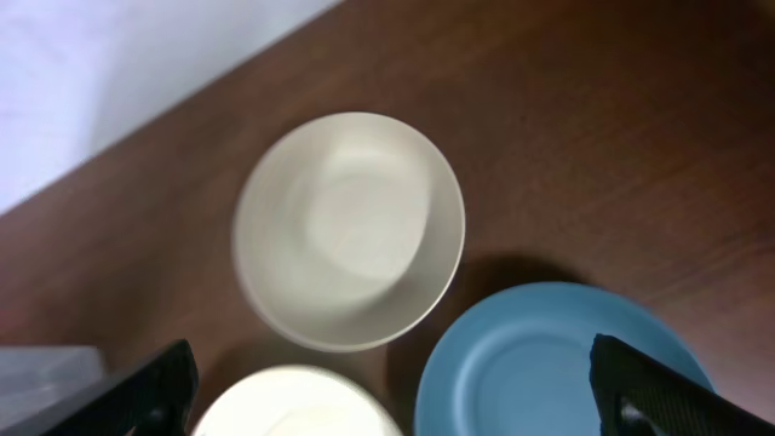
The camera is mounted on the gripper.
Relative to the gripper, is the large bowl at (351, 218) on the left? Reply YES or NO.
YES.
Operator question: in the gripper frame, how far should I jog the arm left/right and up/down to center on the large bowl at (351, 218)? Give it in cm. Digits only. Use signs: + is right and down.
(-3.4, 9.1)
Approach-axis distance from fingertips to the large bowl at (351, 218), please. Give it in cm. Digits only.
27.9
